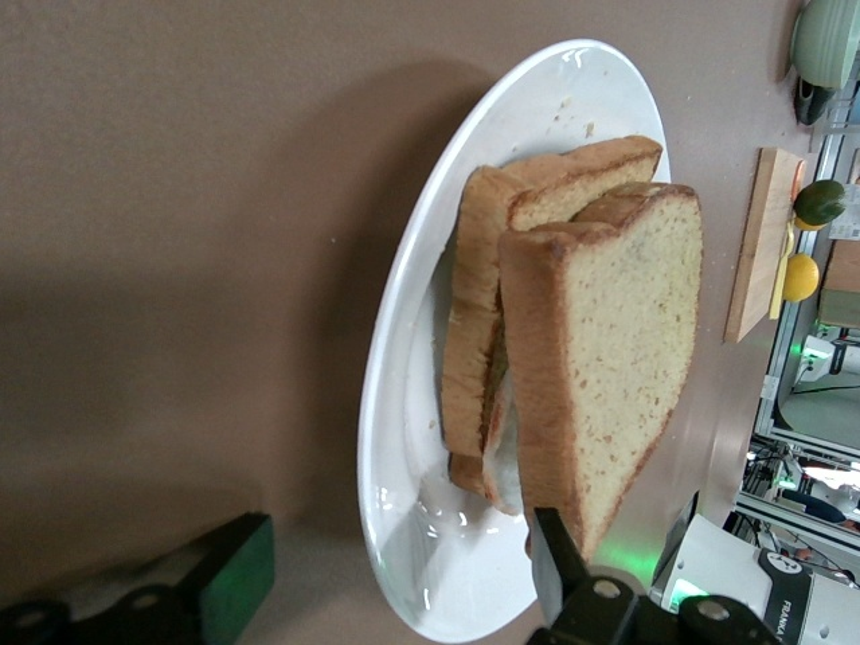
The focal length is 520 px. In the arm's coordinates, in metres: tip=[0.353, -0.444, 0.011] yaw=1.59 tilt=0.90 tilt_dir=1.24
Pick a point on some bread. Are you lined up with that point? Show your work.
Bread: at (598, 288)
Where the gripper would land if it went straight down: (401, 525)
Gap right in the image: about 0.050 m
Gap up in the image: about 0.072 m
Image right, in the arm's axes = (cos(yaw), sin(yaw)) = (cos(1.59), sin(1.59)) = (-0.019, 1.000)
Image up, in the arm's axes = (-sin(yaw), cos(yaw)) = (-1.000, -0.019)
Move = gap right * image right + gap up * image up = 0.050 * (-0.019, 1.000) + 0.072 * (-1.000, -0.019) = (-0.073, 0.049) m
New position = tip + move = (0.353, -0.444) + (-0.073, 0.049) = (0.280, -0.395) m
Distance to move = sqrt((-0.073)^2 + 0.049^2) = 0.088 m
Lined up (within 0.02 m)? 0.088 >= 0.02, so no
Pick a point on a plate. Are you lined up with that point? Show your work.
Plate: at (452, 567)
Where the gripper would land if it went straight down: (401, 525)
Gap right in the image: about 0.031 m
Gap up in the image: about -0.045 m
Image right, in the arm's axes = (cos(yaw), sin(yaw)) = (cos(1.59), sin(1.59)) = (-0.019, 1.000)
Image up, in the arm's axes = (-sin(yaw), cos(yaw)) = (-1.000, -0.019)
Move = gap right * image right + gap up * image up = 0.031 * (-0.019, 1.000) + (-0.045) * (-1.000, -0.019) = (0.044, 0.032) m
New position = tip + move = (0.353, -0.444) + (0.044, 0.032) = (0.397, -0.412) m
Distance to move = sqrt(0.044^2 + 0.032^2) = 0.054 m
Lined up (within 0.02 m)? 0.054 >= 0.02, so no
